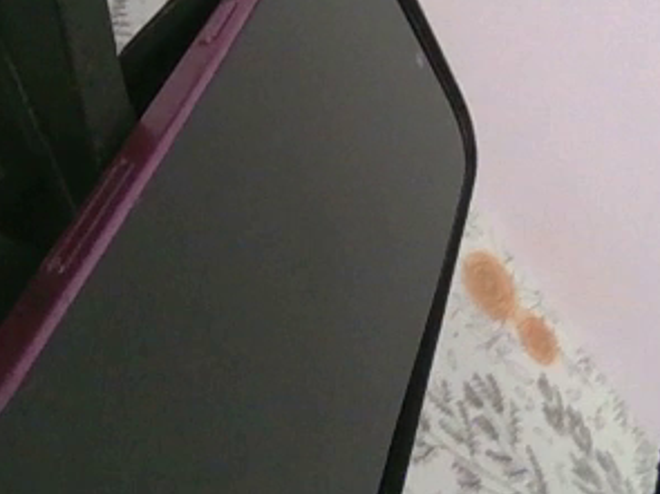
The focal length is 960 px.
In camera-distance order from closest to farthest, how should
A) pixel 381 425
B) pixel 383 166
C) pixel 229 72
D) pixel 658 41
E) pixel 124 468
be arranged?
pixel 124 468
pixel 229 72
pixel 381 425
pixel 383 166
pixel 658 41

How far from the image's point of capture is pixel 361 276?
0.508ft

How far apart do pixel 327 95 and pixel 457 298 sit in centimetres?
36.9

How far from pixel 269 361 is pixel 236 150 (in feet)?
0.092

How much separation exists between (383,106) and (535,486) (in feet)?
1.185

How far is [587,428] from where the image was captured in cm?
53.9

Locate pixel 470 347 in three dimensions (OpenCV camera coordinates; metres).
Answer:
(0.072, 0.051, 0.507)

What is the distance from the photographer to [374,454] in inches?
5.80

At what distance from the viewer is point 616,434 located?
1.809 feet

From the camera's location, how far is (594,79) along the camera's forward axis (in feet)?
1.587

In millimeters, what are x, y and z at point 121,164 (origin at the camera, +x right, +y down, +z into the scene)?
(-25, -10, 115)

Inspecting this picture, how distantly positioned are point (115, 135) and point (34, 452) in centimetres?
4.3

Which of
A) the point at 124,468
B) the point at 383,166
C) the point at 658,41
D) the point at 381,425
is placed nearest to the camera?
the point at 124,468

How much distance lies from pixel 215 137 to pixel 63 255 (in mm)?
30

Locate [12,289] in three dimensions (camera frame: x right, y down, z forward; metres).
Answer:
(-0.034, 0.005, 0.103)

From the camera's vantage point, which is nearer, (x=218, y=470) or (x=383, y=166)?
(x=218, y=470)

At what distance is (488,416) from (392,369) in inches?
13.75

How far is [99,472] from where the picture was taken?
0.097 meters

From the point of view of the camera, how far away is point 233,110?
13.0 cm

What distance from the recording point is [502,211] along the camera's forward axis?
0.553 metres

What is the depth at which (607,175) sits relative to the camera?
0.506 meters

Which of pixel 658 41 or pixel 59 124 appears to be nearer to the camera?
pixel 59 124
